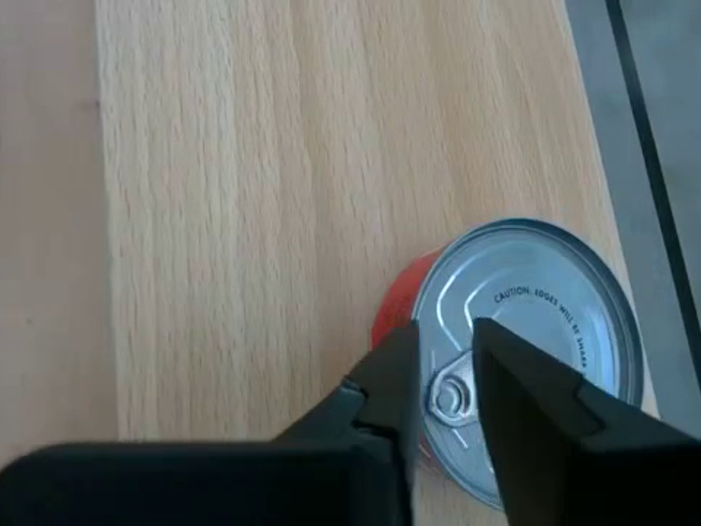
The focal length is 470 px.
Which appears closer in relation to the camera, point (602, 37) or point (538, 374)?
point (538, 374)

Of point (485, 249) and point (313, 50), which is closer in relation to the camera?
point (485, 249)

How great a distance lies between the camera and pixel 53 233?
171 millimetres

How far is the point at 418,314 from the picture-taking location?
12.1 centimetres

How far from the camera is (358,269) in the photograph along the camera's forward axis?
0.509 ft

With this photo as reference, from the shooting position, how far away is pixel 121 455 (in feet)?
0.123

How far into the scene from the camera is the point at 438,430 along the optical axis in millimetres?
119

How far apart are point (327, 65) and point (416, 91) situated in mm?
34

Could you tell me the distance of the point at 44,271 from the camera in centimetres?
16.9

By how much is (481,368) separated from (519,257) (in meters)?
0.051

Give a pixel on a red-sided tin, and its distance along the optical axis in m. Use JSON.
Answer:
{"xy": [549, 329], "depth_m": 0.135}

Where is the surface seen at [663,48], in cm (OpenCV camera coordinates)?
(116.8, -79.9, 166.2)

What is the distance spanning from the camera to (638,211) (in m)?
1.455

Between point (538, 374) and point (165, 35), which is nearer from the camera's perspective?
point (538, 374)

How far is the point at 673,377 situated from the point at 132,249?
166.2 centimetres

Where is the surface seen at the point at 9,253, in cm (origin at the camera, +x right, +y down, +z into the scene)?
(-11.2, -0.3, 16.7)

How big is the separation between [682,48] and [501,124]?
2085 millimetres

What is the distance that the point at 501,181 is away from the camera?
17.9 centimetres
